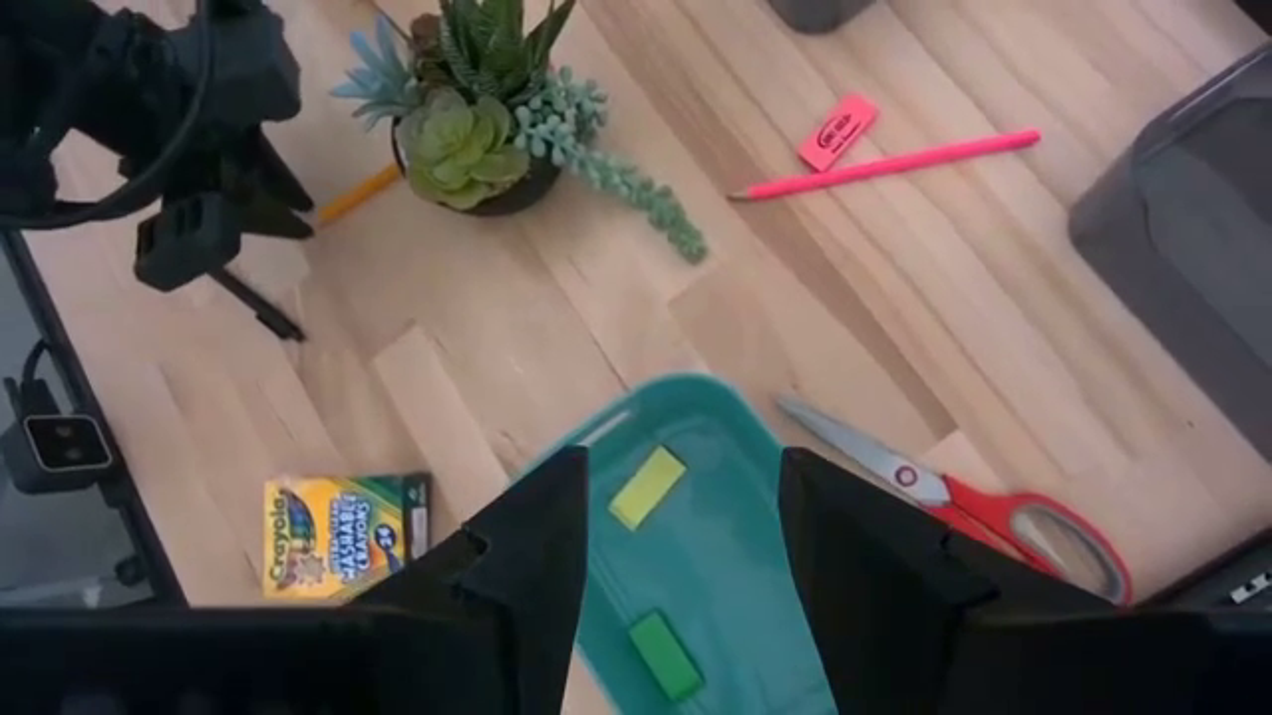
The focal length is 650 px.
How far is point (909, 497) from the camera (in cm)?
34.6
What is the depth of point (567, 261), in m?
0.407
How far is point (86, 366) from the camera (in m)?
0.477
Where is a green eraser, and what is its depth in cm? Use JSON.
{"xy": [656, 652], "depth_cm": 36.0}
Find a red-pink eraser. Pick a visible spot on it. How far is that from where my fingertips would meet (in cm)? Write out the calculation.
Where the fingertips would meet: pixel (692, 475), depth ≈ 10.9 cm
Red-pink eraser: pixel (837, 132), depth ≈ 37.6 cm
Ahead = object depth − fingertip depth = 37.6 − 10.9 = 26.7 cm
Right of the fingertips ≈ 11.1 cm
Down from the fingertips ≈ -15.4 cm
Distance = √(ahead² + right² + down²) = √(26.7² + 11.1² + (-15.4)²) = 32.8 cm
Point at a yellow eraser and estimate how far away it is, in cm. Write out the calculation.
Pixel: (646, 487)
Edge pixels: (620, 519), (674, 455)
Size in the image = √((674 − 620)² + (519 − 455)²) = 84 px
Real size ≈ 4.8 cm
Depth = focal length × real size / size in the image = 650 × 4.8 / 84 = 37.1 cm
